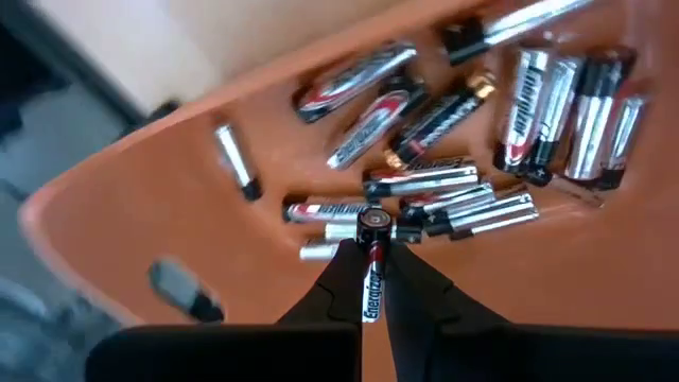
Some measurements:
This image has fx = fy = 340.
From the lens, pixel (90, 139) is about 0.171 metres away.
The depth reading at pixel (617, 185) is 0.141 metres.
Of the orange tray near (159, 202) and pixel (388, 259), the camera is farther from the orange tray near (159, 202).
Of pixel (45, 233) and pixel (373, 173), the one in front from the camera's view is pixel (45, 233).
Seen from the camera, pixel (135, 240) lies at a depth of 0.113 metres.
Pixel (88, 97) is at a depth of 0.154 metres.
